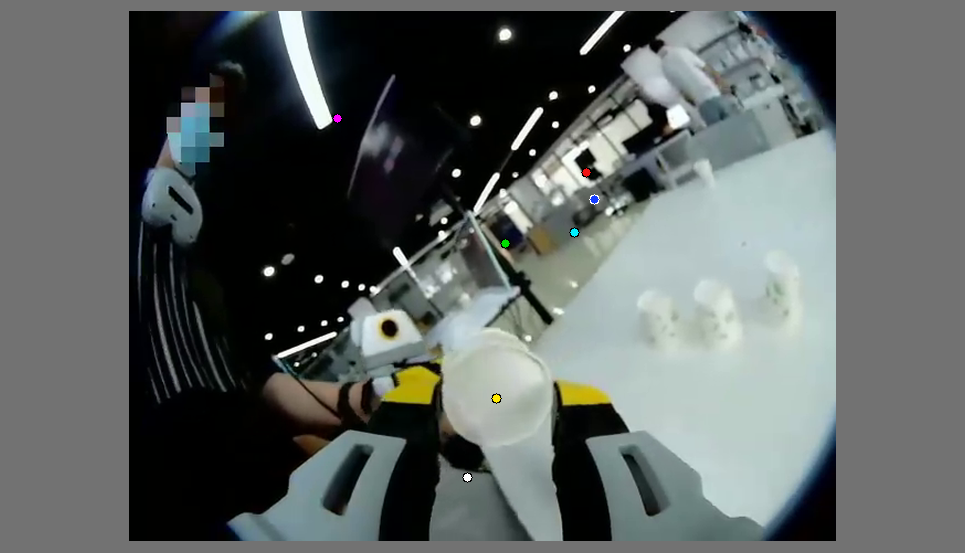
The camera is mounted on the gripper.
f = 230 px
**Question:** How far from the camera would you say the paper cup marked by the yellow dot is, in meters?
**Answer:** ~0.09 metres.

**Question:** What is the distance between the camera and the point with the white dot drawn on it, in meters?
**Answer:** ~0.27 metres.

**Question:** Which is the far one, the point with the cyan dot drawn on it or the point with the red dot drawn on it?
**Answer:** The point with the cyan dot drawn on it.

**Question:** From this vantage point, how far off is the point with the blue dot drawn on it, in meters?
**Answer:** ~4.75 metres.

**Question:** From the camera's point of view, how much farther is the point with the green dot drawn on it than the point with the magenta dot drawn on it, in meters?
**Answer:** ~4.15 metres.

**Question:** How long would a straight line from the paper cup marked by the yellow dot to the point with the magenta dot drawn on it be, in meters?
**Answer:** ~2.65 metres.

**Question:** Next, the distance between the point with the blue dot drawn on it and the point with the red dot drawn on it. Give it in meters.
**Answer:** ~0.71 metres.

